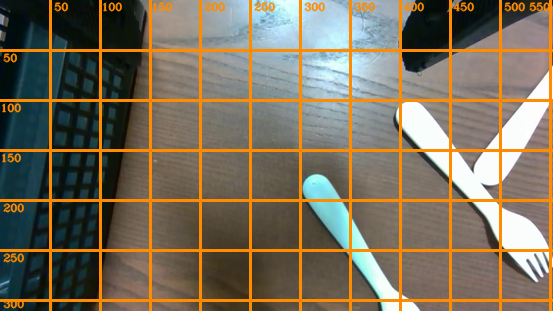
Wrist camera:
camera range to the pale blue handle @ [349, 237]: 21cm
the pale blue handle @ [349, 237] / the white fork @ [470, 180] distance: 10cm
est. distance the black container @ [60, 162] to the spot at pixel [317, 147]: 17cm
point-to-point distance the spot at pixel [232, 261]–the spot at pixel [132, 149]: 12cm
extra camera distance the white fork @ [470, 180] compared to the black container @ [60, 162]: 4cm
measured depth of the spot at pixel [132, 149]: 23cm
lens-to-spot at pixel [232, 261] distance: 22cm
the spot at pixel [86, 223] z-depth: 20cm
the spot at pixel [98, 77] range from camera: 19cm
